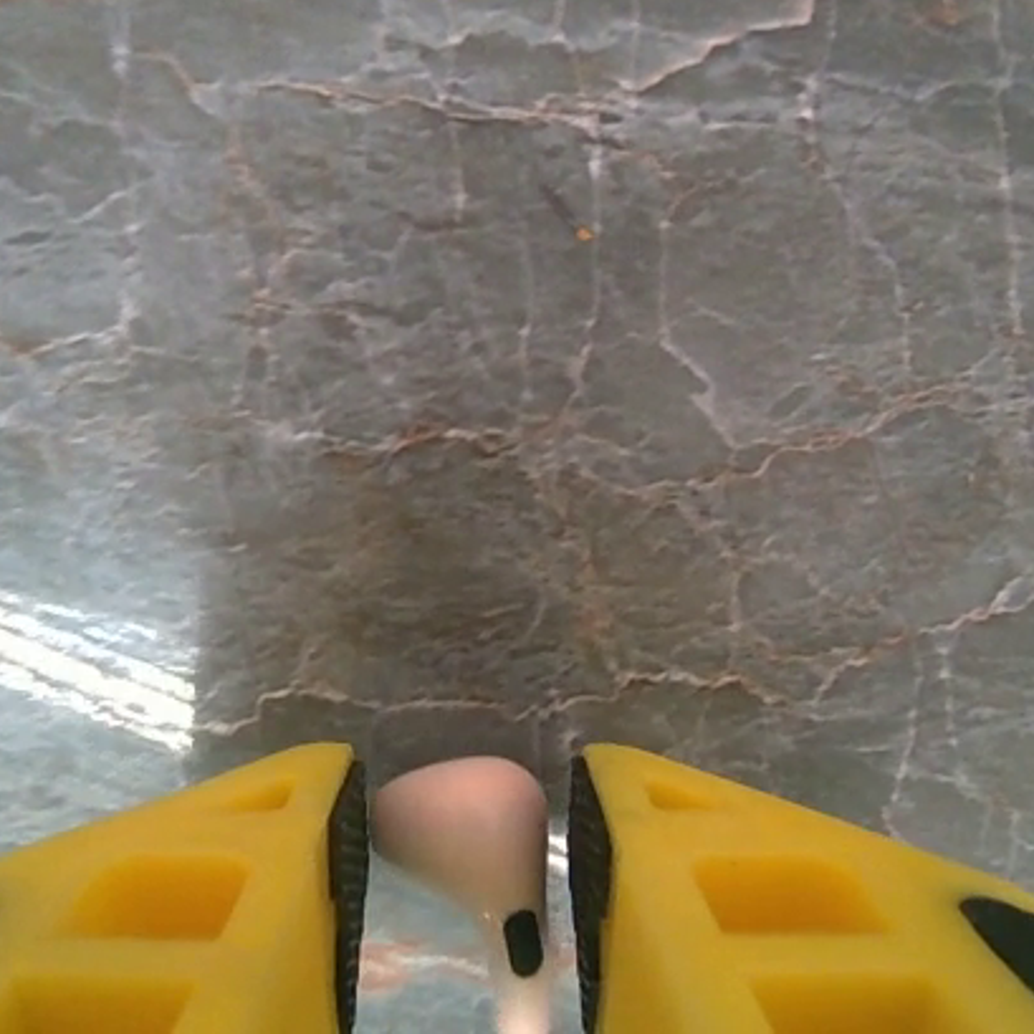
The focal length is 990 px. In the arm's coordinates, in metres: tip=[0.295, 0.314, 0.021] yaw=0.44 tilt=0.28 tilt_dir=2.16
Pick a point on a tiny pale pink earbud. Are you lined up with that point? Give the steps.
Tiny pale pink earbud: at (461, 825)
Where the gripper would land: (472, 784)
Gap right in the image ≈ -0.002 m
Gap up in the image ≈ -0.004 m
Image right, in the arm's axes = (cos(yaw), sin(yaw)) = (cos(0.44), sin(0.44)) = (0.905, 0.426)
Image up, in the arm's axes = (-sin(yaw), cos(yaw)) = (-0.426, 0.905)
Move = gap right * image right + gap up * image up = -0.002 * (0.905, 0.426) + (-0.004) * (-0.426, 0.905) = (0.000, -0.004) m
New position = tip + move = (0.295, 0.314) + (0.000, -0.004) = (0.295, 0.310) m
Length of the move = sqrt(0.000^2 + (-0.004)^2) = 0.004 m
Lined up (within 0.02 m)? 0.004 < 0.02, so yes
